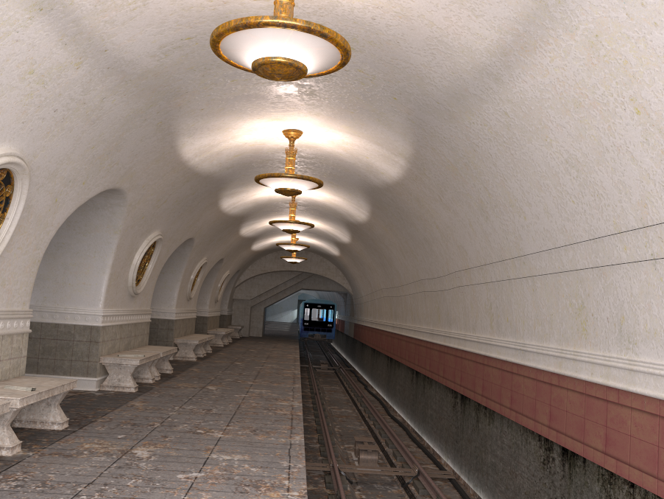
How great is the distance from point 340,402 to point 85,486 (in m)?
14.1

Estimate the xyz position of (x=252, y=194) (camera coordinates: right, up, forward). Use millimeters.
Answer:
(-1743, 1186, 14220)

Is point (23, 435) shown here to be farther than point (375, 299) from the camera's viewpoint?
No

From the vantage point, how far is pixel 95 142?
6.93 metres

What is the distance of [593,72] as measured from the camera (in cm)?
441

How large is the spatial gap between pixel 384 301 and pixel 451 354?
8223mm

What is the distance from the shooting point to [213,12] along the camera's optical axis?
18.5 feet

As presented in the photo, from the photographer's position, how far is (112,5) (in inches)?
196

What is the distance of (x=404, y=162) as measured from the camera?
30.0ft

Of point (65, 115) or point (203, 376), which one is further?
point (203, 376)

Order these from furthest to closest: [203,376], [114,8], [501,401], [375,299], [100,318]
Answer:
[375,299], [203,376], [100,318], [501,401], [114,8]

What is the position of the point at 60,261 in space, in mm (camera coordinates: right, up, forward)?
(-4120, -179, 9817)

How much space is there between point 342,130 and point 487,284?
2885 mm

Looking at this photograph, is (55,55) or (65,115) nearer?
(55,55)

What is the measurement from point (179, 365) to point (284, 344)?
11.4 metres

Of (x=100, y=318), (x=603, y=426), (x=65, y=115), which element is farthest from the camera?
(x=100, y=318)

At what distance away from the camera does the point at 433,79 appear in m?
6.24

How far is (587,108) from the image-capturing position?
15.6 feet

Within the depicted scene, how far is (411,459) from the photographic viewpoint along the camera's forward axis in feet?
34.0

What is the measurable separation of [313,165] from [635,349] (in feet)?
24.5

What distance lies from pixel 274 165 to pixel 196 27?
5.99 meters

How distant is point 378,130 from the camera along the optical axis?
8.52 metres

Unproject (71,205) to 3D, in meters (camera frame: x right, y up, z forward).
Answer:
(-3.00, 0.51, 7.47)
